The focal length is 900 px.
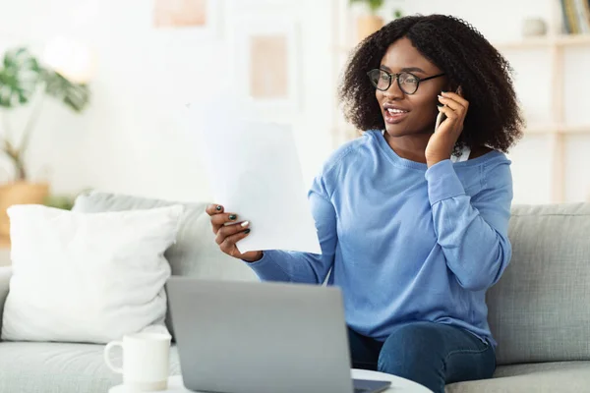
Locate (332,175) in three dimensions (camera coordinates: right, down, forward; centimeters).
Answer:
(9, -5, 202)

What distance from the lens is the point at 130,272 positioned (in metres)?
2.31

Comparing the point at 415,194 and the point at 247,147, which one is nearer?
the point at 247,147

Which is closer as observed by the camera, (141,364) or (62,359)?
(141,364)

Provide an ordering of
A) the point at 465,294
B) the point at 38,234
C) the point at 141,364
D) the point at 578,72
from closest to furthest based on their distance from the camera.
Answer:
the point at 141,364, the point at 465,294, the point at 38,234, the point at 578,72

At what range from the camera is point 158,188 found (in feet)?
16.4

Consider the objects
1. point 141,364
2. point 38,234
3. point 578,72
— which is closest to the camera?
point 141,364

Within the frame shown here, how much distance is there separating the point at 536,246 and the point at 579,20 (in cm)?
243

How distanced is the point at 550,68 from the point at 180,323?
3.43 m

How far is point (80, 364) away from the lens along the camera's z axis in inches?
83.2

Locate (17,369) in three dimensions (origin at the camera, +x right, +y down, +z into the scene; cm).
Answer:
(-66, 41, 212)

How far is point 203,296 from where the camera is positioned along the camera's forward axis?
1323mm

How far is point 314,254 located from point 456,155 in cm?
40

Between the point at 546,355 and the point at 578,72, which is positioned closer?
the point at 546,355

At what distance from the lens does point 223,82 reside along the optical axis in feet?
16.0

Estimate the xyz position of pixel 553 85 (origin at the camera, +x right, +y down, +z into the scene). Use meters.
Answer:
(1.23, -0.53, 4.29)

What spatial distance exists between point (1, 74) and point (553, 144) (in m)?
2.82

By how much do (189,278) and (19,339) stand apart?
120 cm

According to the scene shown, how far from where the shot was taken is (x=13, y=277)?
2408mm

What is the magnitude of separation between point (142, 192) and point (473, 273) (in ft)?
11.3

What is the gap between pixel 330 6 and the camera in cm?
467

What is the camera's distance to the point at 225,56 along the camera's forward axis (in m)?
4.86

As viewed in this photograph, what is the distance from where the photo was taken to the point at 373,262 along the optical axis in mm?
1913
